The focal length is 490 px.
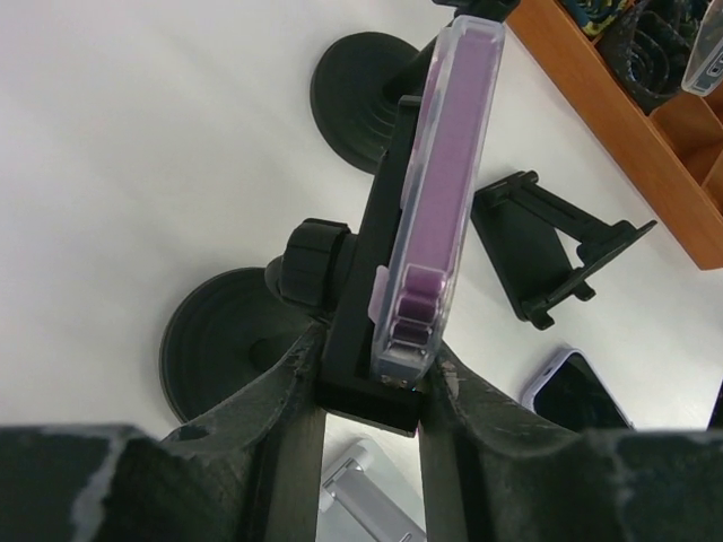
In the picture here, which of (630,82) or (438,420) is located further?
(630,82)

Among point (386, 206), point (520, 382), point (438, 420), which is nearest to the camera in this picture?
point (438, 420)

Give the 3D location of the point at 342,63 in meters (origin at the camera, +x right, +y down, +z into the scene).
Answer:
(-0.013, -0.150, 0.353)

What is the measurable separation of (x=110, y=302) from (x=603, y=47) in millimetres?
430

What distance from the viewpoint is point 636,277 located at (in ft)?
1.484

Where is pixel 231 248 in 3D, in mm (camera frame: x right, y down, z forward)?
(-84, -14, 318)

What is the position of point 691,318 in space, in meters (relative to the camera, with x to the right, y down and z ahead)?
(0.329, 0.048, 0.473)

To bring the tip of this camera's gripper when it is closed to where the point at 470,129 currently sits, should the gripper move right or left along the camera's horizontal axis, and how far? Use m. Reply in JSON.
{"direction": "right", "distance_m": 0.018}

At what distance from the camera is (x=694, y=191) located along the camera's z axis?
43.5 centimetres

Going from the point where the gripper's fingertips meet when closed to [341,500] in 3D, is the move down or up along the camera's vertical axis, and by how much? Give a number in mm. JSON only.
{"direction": "down", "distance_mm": 119}

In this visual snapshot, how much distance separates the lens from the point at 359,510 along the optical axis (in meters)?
0.283

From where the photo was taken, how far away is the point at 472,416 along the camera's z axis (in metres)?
0.079

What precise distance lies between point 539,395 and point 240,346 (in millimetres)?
233

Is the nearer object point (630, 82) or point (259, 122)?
point (259, 122)

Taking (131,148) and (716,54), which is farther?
(131,148)

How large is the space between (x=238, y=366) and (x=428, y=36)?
30.5 centimetres

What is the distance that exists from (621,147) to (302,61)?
1.008ft

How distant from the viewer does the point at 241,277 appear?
1.001 ft

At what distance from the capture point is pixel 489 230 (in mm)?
389

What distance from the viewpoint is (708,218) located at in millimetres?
444

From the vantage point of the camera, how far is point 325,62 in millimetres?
351

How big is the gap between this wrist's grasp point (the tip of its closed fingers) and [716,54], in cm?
18.9

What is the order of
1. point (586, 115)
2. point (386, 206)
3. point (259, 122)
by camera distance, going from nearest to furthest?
point (386, 206)
point (259, 122)
point (586, 115)

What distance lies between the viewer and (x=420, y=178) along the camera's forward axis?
0.089 meters

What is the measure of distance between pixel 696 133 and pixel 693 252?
0.121m

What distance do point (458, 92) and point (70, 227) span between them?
0.878ft

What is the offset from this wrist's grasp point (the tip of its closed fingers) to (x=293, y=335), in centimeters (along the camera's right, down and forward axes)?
(-4.6, 2.2, 16.0)
